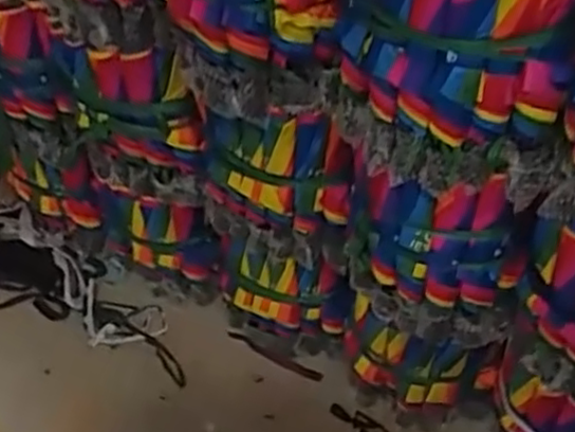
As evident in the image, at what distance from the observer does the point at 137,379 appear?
4.782 feet

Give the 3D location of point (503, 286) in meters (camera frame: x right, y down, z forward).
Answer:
(0.309, 0.100, 1.010)

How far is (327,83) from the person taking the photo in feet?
3.31

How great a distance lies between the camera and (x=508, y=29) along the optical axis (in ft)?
2.46

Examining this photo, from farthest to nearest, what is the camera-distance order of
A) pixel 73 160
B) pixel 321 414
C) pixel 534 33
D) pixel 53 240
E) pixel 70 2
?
1. pixel 53 240
2. pixel 73 160
3. pixel 321 414
4. pixel 70 2
5. pixel 534 33

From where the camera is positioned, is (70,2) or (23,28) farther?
(23,28)

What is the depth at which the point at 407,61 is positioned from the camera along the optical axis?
822mm

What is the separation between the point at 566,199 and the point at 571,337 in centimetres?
20.2

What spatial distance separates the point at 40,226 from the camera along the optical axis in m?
1.71

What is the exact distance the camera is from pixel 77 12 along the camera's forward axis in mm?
1216

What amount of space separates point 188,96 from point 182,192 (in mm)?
187

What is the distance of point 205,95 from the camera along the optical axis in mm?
1086

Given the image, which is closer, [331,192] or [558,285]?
[558,285]

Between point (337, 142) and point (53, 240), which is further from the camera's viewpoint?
point (53, 240)

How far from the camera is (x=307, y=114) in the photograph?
1039mm

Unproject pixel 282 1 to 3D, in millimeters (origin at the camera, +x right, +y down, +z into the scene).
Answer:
(-3, -258, 930)

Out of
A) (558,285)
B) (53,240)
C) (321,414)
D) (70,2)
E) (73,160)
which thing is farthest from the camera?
(53,240)

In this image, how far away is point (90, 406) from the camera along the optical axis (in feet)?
4.67

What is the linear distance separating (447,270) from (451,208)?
0.351 ft

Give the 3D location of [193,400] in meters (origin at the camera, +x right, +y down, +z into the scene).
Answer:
(-0.181, 0.362, 1.410)

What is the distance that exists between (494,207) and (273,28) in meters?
0.36

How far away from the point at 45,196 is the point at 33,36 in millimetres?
412

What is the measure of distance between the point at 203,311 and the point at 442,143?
856 millimetres
